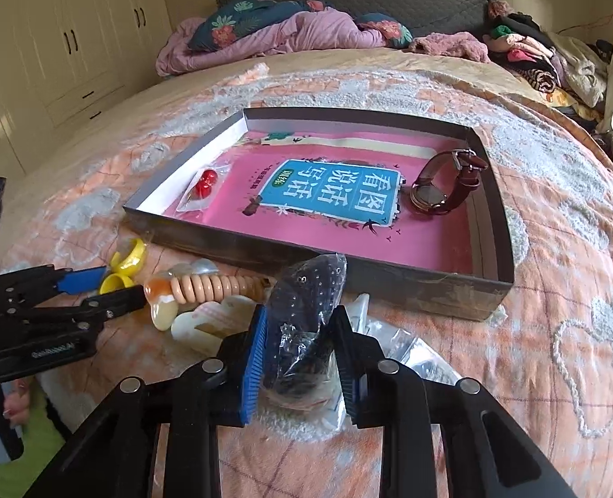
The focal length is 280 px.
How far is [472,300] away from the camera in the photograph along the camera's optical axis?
135mm

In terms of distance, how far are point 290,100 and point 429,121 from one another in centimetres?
26.9

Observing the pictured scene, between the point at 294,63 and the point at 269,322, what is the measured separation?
3.461 feet

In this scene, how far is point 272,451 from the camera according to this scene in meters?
0.114

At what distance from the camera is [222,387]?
71 mm

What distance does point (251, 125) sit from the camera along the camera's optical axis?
355 millimetres

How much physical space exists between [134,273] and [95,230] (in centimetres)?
13.3

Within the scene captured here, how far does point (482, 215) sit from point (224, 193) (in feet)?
0.776

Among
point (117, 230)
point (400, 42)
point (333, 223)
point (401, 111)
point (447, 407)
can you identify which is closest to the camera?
point (447, 407)

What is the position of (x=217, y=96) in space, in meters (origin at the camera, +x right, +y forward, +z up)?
(-0.208, 0.559, 0.360)

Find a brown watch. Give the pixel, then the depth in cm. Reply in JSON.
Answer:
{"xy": [441, 184], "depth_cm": 24.1}

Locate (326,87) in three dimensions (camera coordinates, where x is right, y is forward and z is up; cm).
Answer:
(4.5, 51.7, 34.4)

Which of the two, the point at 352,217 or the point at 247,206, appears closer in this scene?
the point at 352,217

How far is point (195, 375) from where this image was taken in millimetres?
70

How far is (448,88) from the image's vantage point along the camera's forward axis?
1.698ft

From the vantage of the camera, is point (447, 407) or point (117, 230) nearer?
point (447, 407)

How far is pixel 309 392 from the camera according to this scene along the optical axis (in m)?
0.107

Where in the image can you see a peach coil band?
[208,287]

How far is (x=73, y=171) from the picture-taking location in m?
0.441
